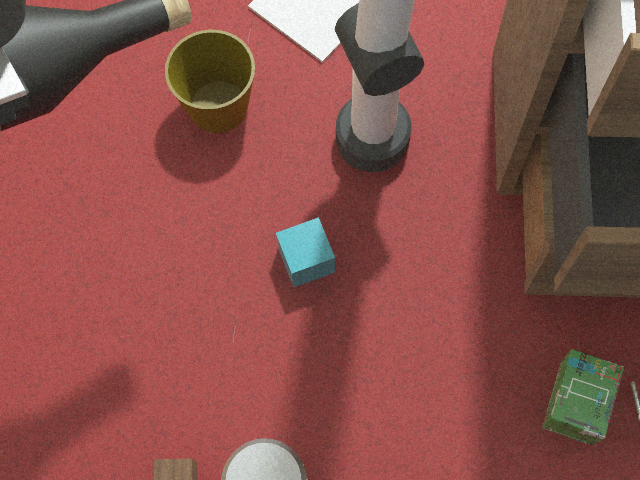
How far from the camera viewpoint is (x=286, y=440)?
3.048ft

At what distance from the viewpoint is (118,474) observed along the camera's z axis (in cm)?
92.1

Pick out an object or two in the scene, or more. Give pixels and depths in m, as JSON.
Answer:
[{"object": "box", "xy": [583, 397], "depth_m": 0.891}]

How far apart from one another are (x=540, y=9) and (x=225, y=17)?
39.3 centimetres

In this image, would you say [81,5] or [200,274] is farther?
[81,5]

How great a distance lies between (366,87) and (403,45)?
0.046m

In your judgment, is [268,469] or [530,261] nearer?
[268,469]

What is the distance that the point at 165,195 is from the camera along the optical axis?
1013mm

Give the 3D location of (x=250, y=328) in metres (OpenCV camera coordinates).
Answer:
(-0.064, 0.082, 0.965)

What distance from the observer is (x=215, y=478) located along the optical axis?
3.014ft

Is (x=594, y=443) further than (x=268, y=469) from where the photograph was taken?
Yes

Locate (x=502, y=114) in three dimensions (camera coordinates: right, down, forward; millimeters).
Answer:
(172, -118, 984)

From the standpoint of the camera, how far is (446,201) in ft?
3.300

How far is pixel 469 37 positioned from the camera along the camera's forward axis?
1068mm

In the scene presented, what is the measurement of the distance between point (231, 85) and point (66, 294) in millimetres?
264

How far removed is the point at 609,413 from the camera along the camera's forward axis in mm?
886

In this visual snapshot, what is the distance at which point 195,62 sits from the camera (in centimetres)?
101.7

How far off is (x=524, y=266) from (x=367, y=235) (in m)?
0.150
